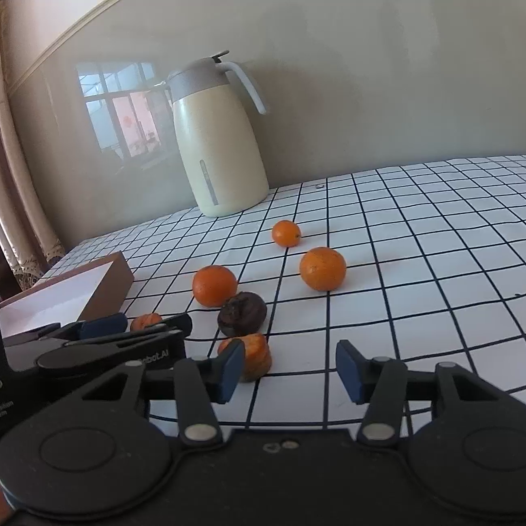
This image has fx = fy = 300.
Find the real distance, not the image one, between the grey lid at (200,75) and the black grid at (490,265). 0.464 metres
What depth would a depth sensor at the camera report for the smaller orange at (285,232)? 0.333 metres
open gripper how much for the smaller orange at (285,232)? 0.034 metres
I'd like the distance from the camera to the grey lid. 0.379 metres
